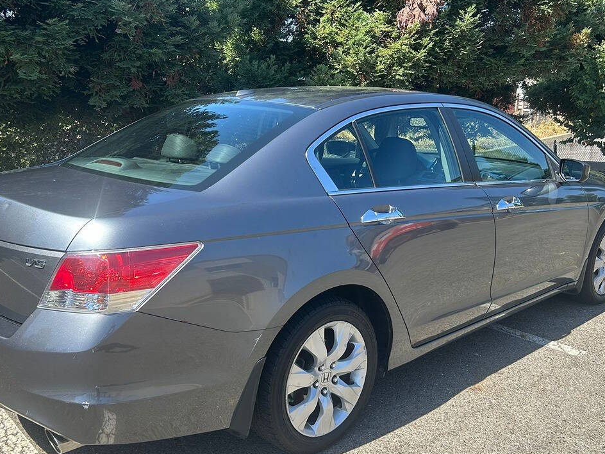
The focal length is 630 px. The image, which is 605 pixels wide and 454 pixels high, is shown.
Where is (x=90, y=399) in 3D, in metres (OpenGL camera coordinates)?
(-0.76, -0.61, -2.22)

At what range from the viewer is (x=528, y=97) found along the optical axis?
1660cm

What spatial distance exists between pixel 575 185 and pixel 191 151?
285 centimetres

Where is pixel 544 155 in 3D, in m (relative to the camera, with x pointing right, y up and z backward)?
(1.67, 0.49, -4.35)

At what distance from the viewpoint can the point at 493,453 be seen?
2.94 meters

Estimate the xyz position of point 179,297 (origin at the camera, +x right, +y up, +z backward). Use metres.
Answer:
(-0.45, -0.26, -2.30)

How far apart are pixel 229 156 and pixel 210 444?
1.38 metres

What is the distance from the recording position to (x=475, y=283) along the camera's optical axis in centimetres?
360

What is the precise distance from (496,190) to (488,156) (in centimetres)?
41

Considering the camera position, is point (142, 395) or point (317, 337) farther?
point (317, 337)

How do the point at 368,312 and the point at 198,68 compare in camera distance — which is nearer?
the point at 368,312

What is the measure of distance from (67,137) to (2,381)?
308 inches

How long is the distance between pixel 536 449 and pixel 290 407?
1.21 m

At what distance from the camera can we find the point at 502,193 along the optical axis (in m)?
3.77

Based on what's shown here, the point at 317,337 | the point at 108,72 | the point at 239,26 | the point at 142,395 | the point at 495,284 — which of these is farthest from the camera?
the point at 239,26

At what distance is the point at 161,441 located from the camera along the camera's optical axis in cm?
303

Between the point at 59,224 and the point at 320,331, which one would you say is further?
the point at 320,331

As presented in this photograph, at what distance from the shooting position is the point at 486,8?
11268 millimetres

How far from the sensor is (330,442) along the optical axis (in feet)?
9.60

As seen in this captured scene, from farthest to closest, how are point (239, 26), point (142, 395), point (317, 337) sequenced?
point (239, 26), point (317, 337), point (142, 395)

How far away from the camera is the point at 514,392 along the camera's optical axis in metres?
3.55

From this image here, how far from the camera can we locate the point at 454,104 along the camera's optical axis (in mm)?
3841

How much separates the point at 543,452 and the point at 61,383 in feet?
7.15
